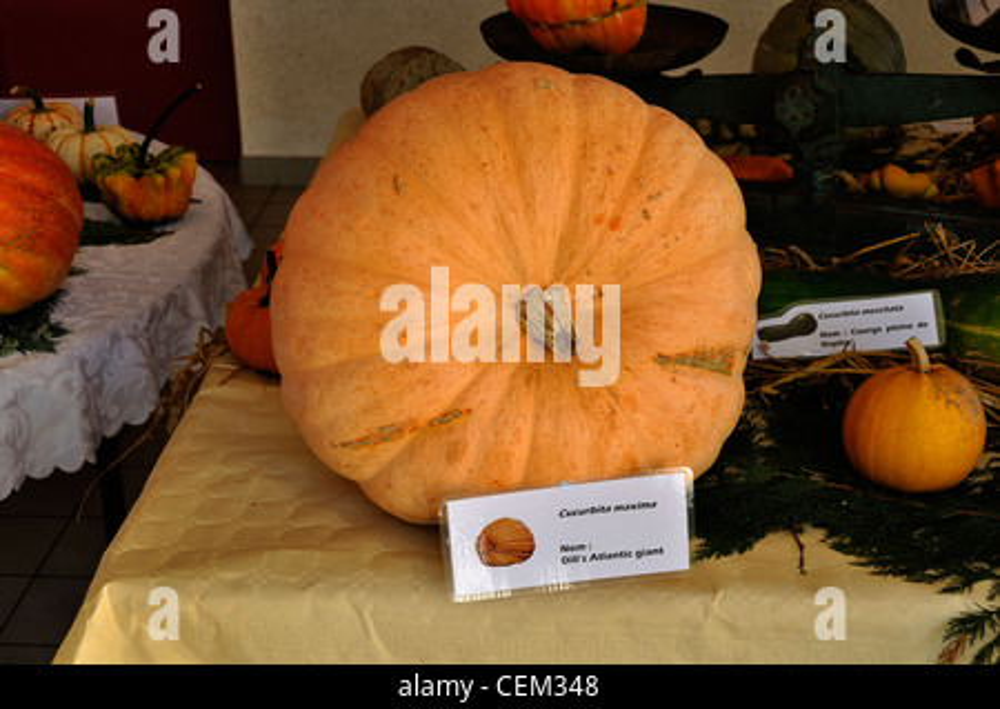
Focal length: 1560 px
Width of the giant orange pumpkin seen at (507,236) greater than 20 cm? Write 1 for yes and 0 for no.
1
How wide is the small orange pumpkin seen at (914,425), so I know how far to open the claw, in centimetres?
12.7 cm.
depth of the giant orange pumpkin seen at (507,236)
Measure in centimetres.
128.3 cm.
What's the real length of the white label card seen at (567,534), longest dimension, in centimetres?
19.7 cm.
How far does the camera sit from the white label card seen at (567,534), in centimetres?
125.1 cm.
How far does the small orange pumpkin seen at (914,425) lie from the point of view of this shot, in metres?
1.326 m.
